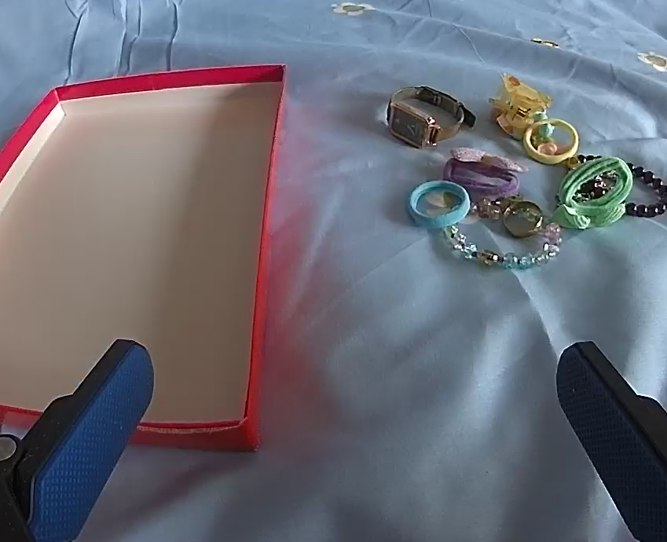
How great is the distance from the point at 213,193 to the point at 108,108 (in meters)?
0.163

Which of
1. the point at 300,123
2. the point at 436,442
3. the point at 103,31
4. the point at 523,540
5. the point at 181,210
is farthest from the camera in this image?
the point at 103,31

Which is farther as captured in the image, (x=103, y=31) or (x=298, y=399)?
(x=103, y=31)

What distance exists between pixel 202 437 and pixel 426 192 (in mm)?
186

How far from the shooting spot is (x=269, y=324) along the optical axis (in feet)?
0.734

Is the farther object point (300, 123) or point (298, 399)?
point (300, 123)

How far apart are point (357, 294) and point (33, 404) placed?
0.170 metres

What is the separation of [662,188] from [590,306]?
0.130m

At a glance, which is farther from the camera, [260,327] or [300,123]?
[300,123]

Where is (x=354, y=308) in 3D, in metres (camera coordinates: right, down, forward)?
(0.010, 0.017, 0.223)

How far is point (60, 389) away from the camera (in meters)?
0.204

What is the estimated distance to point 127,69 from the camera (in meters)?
0.447

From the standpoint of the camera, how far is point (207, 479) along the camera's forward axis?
17.5 centimetres

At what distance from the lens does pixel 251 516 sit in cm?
16.1

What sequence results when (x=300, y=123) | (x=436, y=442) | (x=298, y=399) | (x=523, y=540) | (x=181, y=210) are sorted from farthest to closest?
(x=300, y=123)
(x=181, y=210)
(x=298, y=399)
(x=436, y=442)
(x=523, y=540)

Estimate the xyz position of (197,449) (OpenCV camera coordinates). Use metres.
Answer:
(-0.055, 0.074, 0.184)

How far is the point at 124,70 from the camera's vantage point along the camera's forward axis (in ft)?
1.473

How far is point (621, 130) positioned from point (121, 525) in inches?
15.57

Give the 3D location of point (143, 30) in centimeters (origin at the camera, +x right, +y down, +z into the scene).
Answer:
(-22.7, -27.3, 48.5)

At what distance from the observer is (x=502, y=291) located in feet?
0.720

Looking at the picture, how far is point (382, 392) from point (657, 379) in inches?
4.84

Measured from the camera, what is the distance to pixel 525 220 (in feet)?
0.844

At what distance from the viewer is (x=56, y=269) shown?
0.255 m
